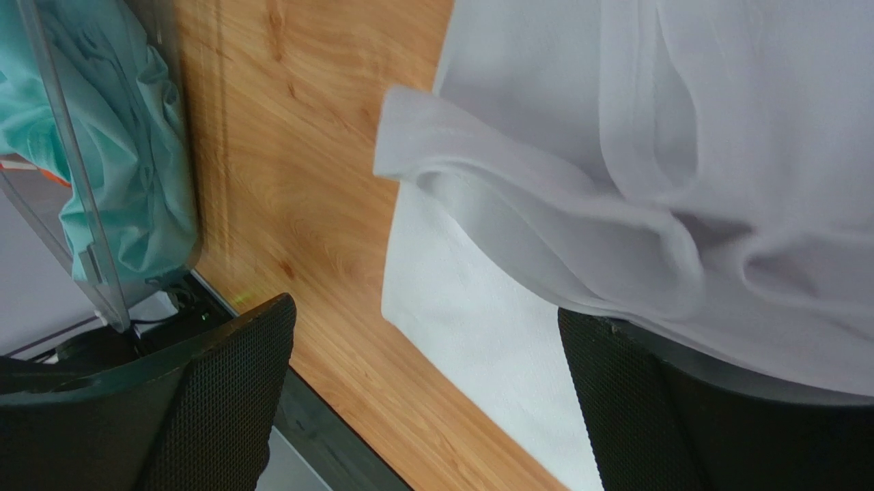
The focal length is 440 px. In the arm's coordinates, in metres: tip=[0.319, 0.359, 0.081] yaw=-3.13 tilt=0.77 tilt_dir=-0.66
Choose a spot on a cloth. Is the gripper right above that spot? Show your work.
Cloth: at (119, 89)
Where the gripper would land: (506, 241)
Offset right in the picture ≈ -0.290 m
Offset up in the picture ≈ 0.052 m
Picture right, in the arm's axes = (cos(yaw), sin(yaw)) = (cos(-3.13), sin(-3.13)) = (-1.000, -0.012)
Picture up, in the arm's axes = (-sin(yaw), cos(yaw)) = (0.012, -1.000)
Move = offset right * picture right + offset up * picture up = -0.290 * (-1.000, -0.012) + 0.052 * (0.012, -1.000) = (0.291, -0.049) m
Target = tip + move = (0.319, 0.359) + (0.291, -0.049) = (0.610, 0.310) m
Length of the move = sqrt(0.291^2 + (-0.049)^2) = 0.295 m
Lined up (within 0.02 m)? 0.295 >= 0.02, so no
